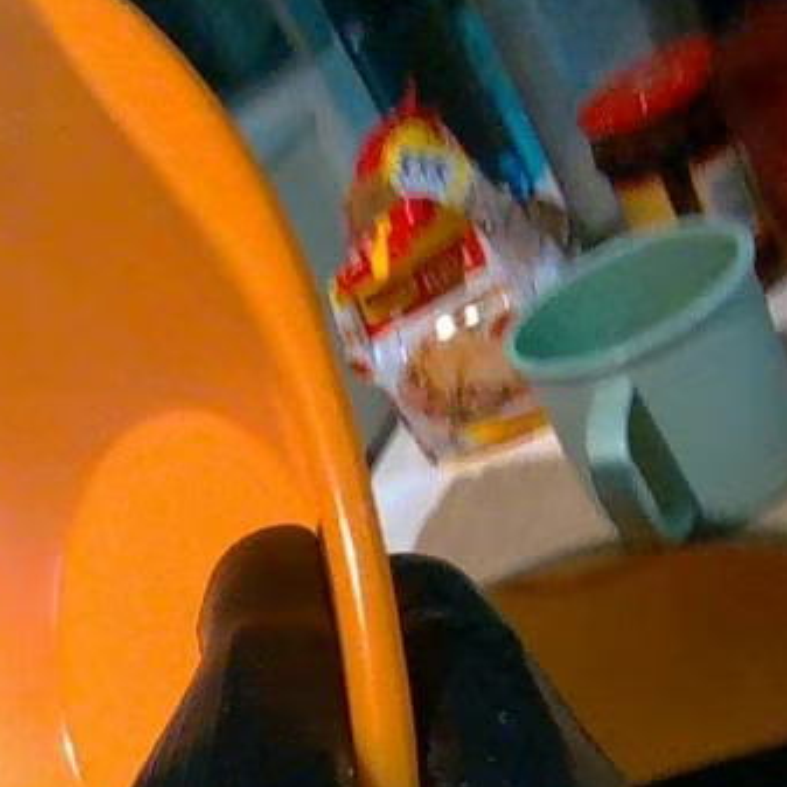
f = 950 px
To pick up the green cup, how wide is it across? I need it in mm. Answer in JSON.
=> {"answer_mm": 73}
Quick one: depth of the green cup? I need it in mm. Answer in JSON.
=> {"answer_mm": 274}
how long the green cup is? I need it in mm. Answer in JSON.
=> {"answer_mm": 107}
